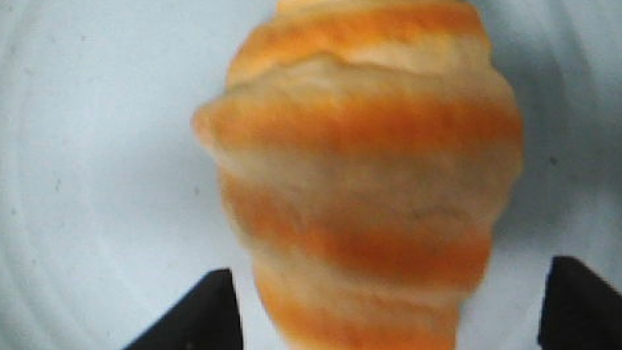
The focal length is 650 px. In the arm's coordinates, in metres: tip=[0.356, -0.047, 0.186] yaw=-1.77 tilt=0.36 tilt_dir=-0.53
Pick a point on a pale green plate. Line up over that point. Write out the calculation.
Pale green plate: at (97, 47)
Where the gripper would land: (381, 273)
Gap right in the image: about -0.071 m
Gap up in the image: about 0.057 m
Image right, in the arm's axes = (cos(yaw), sin(yaw)) = (cos(-1.77), sin(-1.77)) = (-0.198, -0.980)
Image up, in the arm's axes = (-sin(yaw), cos(yaw)) = (0.980, -0.198)
Move = gap right * image right + gap up * image up = -0.071 * (-0.198, -0.980) + 0.057 * (0.980, -0.198) = (0.070, 0.058) m
New position = tip + move = (0.356, -0.047) + (0.070, 0.058) = (0.426, 0.011) m
Length of the move = sqrt(0.070^2 + 0.058^2) = 0.091 m
Lined up already (within 0.02 m)? 0.091 >= 0.02, so no
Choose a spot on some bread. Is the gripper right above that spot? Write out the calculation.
Bread: at (362, 130)
Where the gripper would land: (381, 273)
Gap right in the image: about -0.004 m
Gap up in the image: about 0.033 m
Image right, in the arm's axes = (cos(yaw), sin(yaw)) = (cos(-1.77), sin(-1.77)) = (-0.198, -0.980)
Image up, in the arm's axes = (-sin(yaw), cos(yaw)) = (0.980, -0.198)
Move = gap right * image right + gap up * image up = -0.004 * (-0.198, -0.980) + 0.033 * (0.980, -0.198) = (0.033, -0.003) m
New position = tip + move = (0.356, -0.047) + (0.033, -0.003) = (0.389, -0.050) m
Length of the move = sqrt(0.033^2 + (-0.003)^2) = 0.033 m
Lined up (within 0.02 m)? 0.033 >= 0.02, so no
